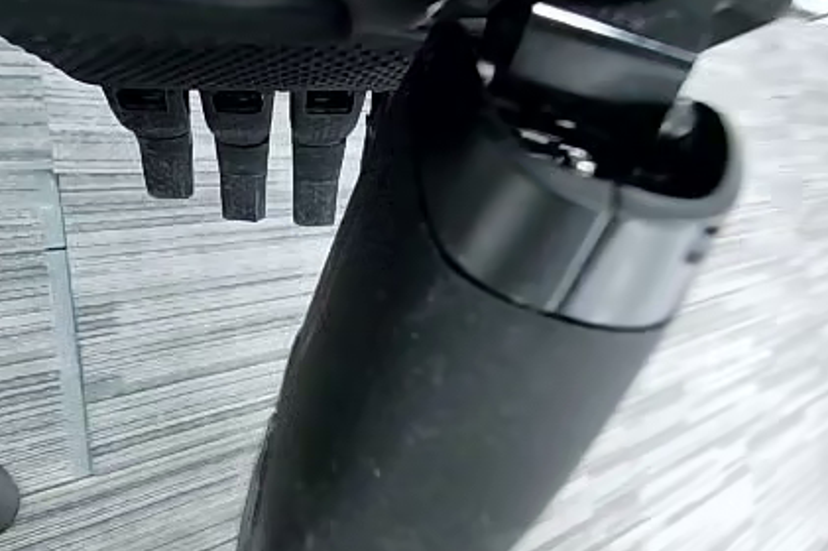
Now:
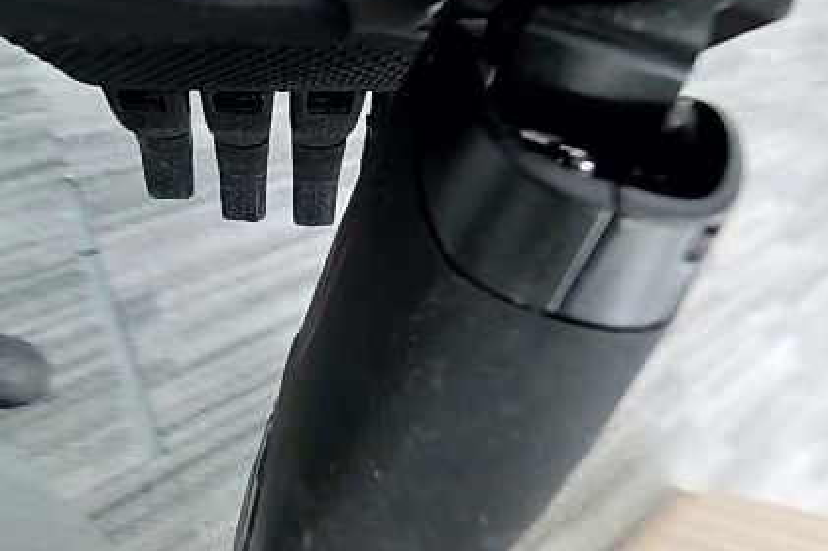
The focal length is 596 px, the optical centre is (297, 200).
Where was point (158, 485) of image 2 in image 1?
[81, 507]
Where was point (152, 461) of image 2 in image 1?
[79, 480]
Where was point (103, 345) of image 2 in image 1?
[50, 346]
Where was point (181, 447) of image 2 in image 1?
[113, 472]
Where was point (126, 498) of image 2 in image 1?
[41, 515]
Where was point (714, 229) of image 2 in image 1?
on the gripper
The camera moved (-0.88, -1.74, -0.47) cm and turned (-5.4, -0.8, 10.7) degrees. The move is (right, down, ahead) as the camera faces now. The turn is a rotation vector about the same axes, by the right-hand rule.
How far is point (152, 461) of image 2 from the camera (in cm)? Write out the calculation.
In image 1: (79, 480)
Lens distortion: small
Without the rotation = (79, 480) rotated by (5.4, 0.8, -10.7) degrees = (145, 446)
Shift in y = 446 − 461 = -15 px
Pixels from centre = 446 − 200 = 246 px
Depth = (focal length × move down − pixels from centre × move ahead) / shift = (596 × (-1.74) − 246 × (-0.47)) / (-15) = (-1037.04 − (-115.62)) / (-15) = -921.42 / (-15) = 61.4 cm
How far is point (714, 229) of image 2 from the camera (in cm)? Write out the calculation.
In image 1: it moves with the camera, so can't triangulate
Estimated depth ≈ 5.3 cm
